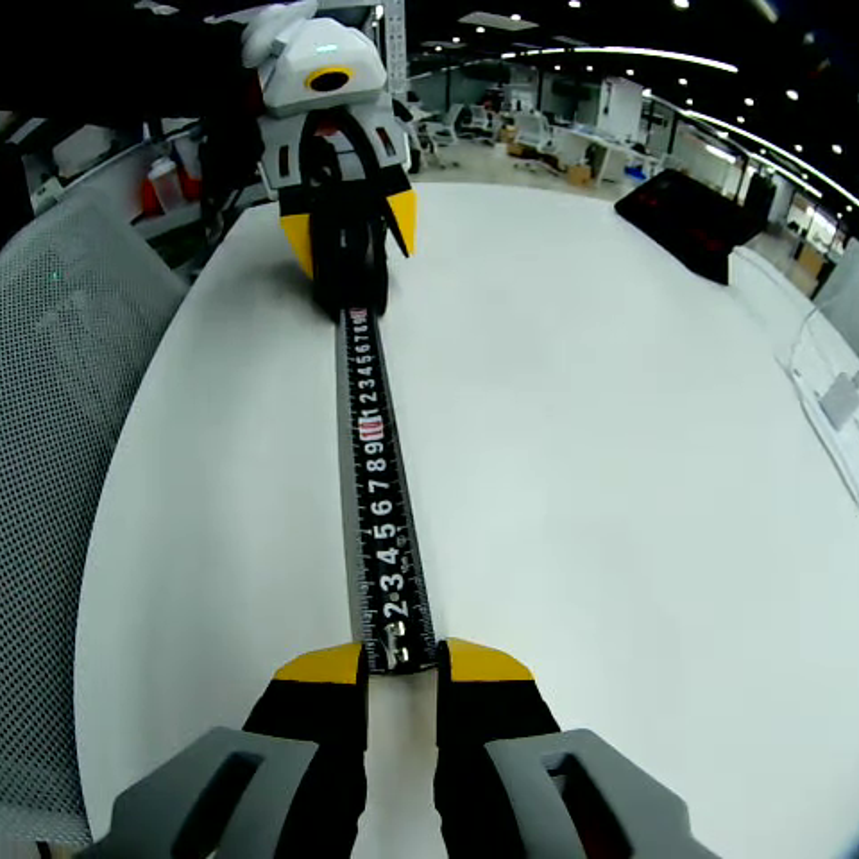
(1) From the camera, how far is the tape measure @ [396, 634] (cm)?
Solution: 12 cm
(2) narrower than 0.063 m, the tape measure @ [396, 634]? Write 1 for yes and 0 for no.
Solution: 1
